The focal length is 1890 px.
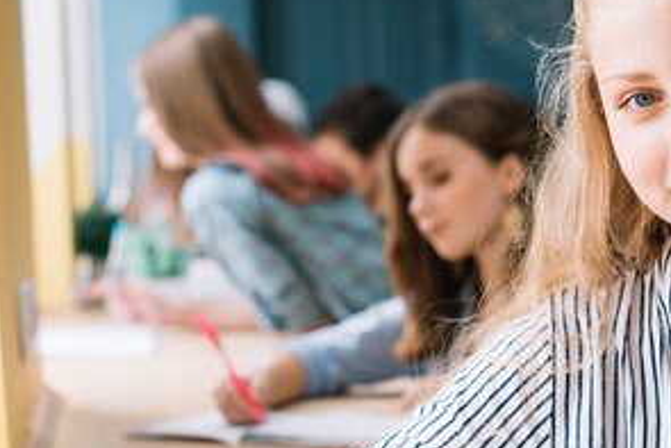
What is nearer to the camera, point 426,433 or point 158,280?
point 426,433

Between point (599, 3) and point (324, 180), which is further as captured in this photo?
point (324, 180)

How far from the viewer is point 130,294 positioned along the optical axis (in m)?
3.34

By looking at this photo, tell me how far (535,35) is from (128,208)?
2387 mm

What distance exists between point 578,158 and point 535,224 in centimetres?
6

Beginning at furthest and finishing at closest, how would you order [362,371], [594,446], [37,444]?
1. [362,371]
2. [37,444]
3. [594,446]

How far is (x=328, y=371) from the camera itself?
7.90ft

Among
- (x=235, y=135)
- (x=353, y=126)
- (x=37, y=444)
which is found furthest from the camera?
(x=353, y=126)

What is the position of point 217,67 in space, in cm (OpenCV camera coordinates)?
(-23, -30, 366)

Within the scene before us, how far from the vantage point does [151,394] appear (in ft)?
8.18

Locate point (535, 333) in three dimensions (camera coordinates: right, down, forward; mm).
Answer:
(145, 79, 1365)

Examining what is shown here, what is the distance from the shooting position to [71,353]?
287 centimetres

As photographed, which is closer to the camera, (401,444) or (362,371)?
(401,444)

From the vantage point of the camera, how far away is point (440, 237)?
247cm

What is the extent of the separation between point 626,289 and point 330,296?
6.27ft

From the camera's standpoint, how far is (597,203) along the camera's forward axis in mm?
1401

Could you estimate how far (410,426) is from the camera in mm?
1360

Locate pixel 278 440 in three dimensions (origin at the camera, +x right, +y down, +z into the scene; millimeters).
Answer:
(-62, 237, 2073)

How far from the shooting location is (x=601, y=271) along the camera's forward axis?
1.40 metres

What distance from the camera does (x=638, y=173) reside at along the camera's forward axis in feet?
4.23

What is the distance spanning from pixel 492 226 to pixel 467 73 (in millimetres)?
4051

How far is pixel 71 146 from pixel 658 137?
2982 millimetres

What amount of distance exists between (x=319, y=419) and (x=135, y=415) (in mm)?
257
